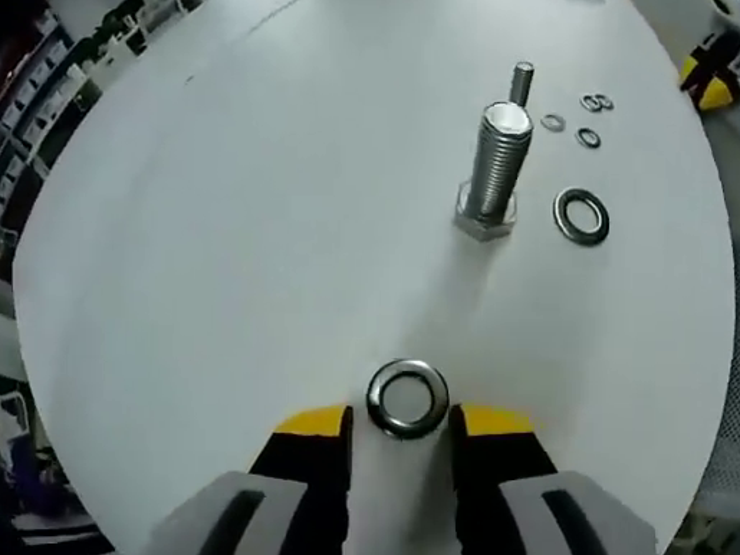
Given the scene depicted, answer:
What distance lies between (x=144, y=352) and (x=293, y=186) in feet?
0.52

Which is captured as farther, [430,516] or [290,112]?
[290,112]

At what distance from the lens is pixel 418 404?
130 millimetres

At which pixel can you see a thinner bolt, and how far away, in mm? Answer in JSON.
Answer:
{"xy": [523, 82], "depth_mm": 107}

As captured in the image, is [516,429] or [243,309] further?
[243,309]

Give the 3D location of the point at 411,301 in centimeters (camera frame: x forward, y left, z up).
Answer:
(14.5, -2.0, -1.1)

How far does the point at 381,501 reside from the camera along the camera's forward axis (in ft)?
0.39

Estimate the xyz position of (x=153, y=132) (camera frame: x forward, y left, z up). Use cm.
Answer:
(25.9, 26.0, 16.5)

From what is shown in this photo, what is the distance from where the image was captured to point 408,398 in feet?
0.43

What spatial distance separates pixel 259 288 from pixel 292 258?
1.01 inches

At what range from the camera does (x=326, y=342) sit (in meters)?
0.15

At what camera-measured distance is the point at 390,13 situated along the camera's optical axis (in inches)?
9.69

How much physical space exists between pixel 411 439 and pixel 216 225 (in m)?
0.17

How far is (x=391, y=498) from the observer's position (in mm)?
118

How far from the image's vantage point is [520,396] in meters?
0.12

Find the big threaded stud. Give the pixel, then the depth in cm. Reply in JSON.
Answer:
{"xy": [497, 166], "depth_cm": 9.9}

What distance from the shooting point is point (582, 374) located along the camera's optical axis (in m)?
0.12

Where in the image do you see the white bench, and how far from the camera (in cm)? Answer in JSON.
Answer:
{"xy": [234, 209], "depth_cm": 18.6}

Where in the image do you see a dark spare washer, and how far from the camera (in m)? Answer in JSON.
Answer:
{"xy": [584, 214], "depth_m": 0.140}

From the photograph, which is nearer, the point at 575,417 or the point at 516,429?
the point at 516,429

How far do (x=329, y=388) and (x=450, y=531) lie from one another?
9.7 cm
